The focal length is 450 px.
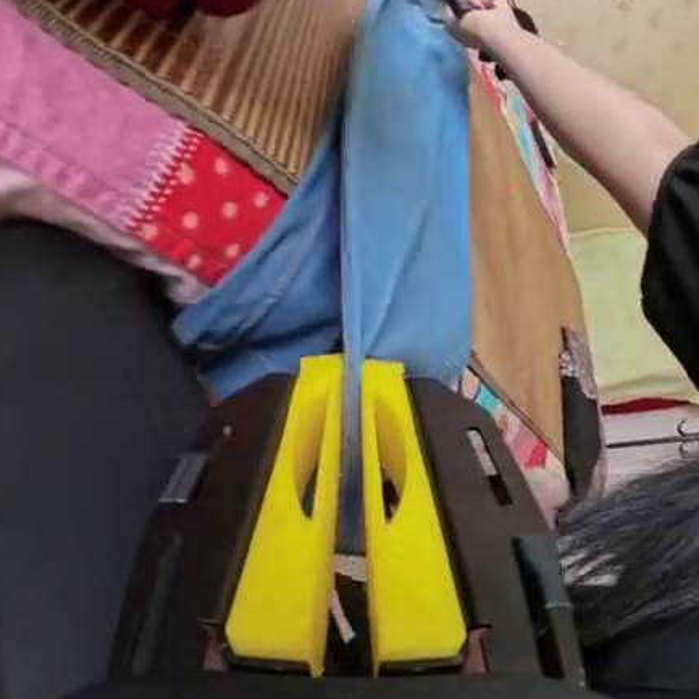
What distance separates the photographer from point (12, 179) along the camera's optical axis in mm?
170

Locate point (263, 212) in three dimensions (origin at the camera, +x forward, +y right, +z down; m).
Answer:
(0.263, -0.051, -0.082)

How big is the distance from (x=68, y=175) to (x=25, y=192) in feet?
0.078

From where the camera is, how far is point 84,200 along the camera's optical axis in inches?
7.68

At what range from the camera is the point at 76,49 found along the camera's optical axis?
0.173m

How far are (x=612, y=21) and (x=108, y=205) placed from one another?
174.3 centimetres

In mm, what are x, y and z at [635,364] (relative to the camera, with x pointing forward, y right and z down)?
(1906, 1350, 56)

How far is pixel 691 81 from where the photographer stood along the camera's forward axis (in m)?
1.269

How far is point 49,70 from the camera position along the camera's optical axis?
6.48 inches

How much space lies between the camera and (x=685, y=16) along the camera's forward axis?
41.49 inches

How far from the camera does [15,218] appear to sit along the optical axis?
19.3 centimetres

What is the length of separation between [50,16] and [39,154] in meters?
0.074

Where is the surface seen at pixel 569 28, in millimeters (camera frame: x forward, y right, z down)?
(1230, 738, -1108)

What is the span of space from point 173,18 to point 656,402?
262.6 centimetres

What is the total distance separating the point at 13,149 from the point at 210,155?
0.337 ft

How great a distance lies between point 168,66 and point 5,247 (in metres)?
0.127

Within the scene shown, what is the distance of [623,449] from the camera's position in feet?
7.038

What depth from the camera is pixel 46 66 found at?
0.163 m
